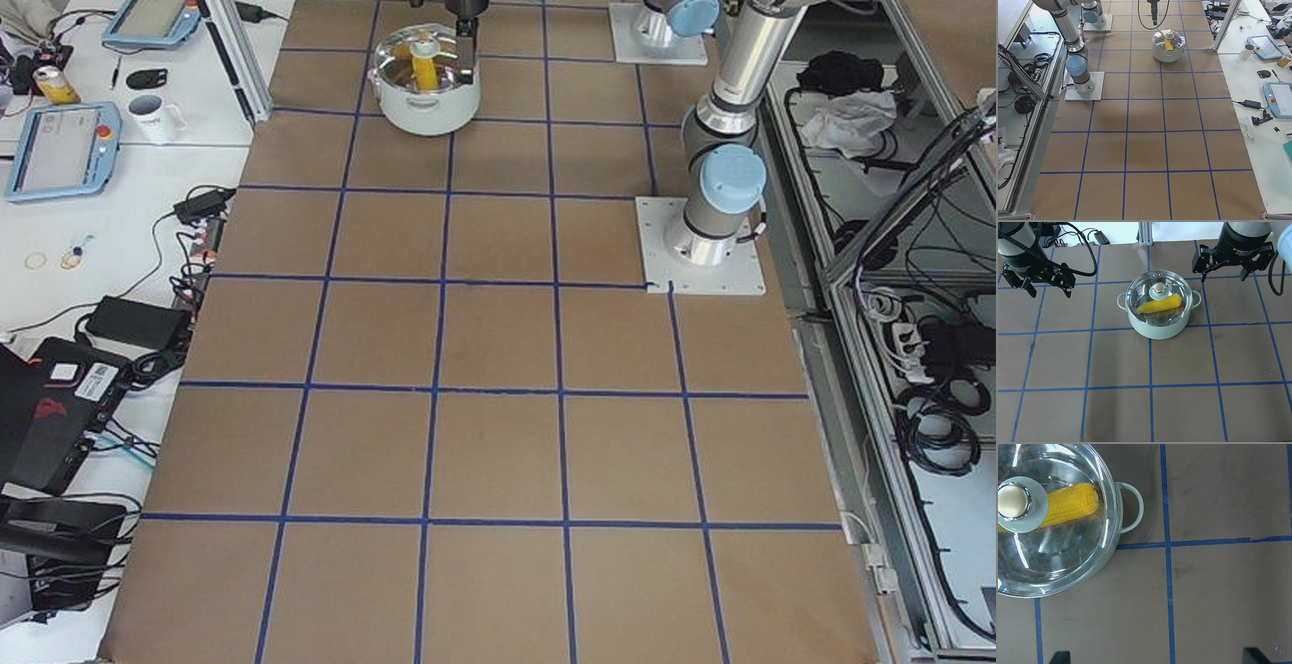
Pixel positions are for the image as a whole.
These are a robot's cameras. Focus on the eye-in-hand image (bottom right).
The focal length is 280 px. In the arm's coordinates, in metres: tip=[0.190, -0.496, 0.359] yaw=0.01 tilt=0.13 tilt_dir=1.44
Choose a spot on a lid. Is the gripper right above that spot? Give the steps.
Lid: pixel (1072, 557)
Going straight down, the gripper lands at: (1137, 588)
Offset right in the image ≈ -0.107 m
Offset up in the image ≈ 0.058 m
Image right, in the arm's axes = (cos(yaw), sin(yaw)) = (cos(0.01), sin(0.01)) = (1.000, 0.010)
Image up, in the arm's axes = (-sin(yaw), cos(yaw)) = (-0.010, 1.000)
Move = offset right × image right + offset up × image up = -0.107 × (1.000, 0.010) + 0.058 × (-0.010, 1.000) = (-0.108, 0.057) m
Target = tip + move = (0.190, -0.496) + (-0.108, 0.057) = (0.082, -0.439) m
Distance to move = √((-0.108)² + 0.057²) = 0.122 m
Lined up (within 0.02 m)? 0.122 ≥ 0.02, so no
